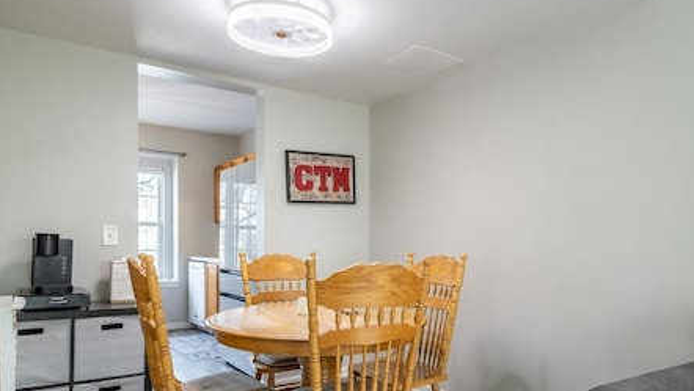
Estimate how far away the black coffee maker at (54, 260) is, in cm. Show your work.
Edges: (52, 233), (52, 294)
True span: about 33.1 cm
Span in the image = 294 - 233 = 61 px
Focal length: about 500 px
Distance from the camera = focal length * true span / span in the image = 500 * 33.1 / 61 = 271.3 cm
